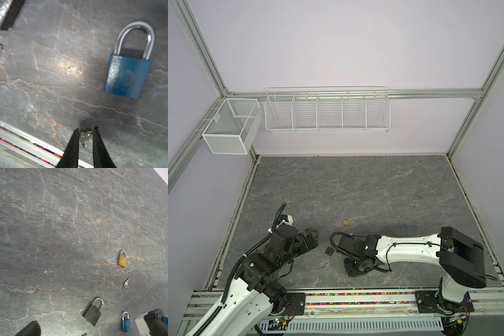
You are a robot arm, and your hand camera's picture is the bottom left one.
[request] lateral offset of the brass padlock at x=122, y=260 from the gripper fingers?
[reply] Right 78 mm
[request] In gripper-forward terms, how far away is the dark grey padlock at x=93, y=314 from the tips?
[reply] 102 mm
[request] Along the line the hand is pointing, how far ahead of the fingertips does the brass padlock at x=122, y=260 lie?
[reply] 208 mm
